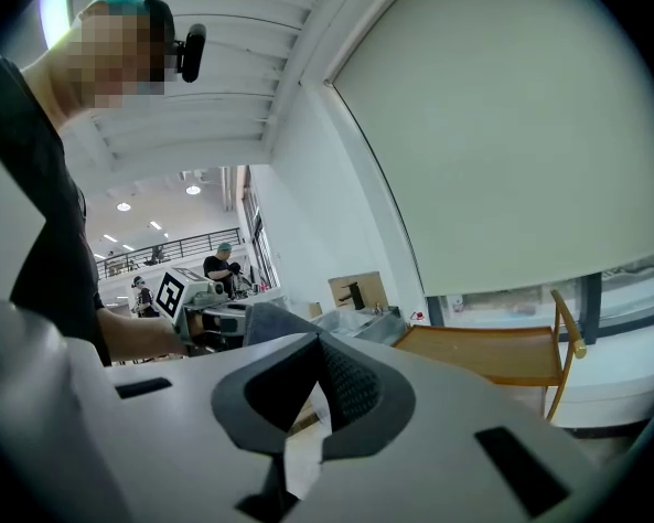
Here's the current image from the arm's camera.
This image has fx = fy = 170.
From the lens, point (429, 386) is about 5 centimetres away.
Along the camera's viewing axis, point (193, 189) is 514 centimetres out.
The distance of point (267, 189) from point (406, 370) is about 282 centimetres.
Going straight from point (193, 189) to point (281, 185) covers 600 centimetres.
